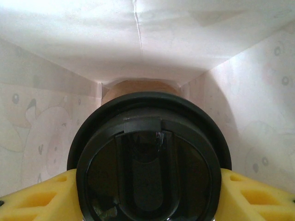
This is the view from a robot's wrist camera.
What distance separates the takeout coffee at column 147, row 170 from the camera? Round it.
Answer: 8 centimetres
